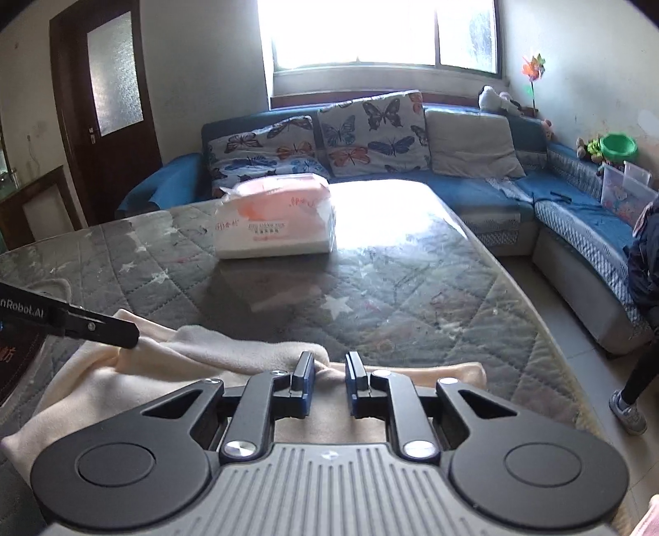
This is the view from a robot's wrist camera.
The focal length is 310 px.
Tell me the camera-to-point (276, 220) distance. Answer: 0.9 feet
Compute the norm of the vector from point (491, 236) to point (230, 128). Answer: 5.0 feet
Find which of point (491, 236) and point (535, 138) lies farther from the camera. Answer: point (535, 138)
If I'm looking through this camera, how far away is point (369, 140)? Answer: 5.0 feet
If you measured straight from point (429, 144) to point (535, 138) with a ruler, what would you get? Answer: 2.8 feet
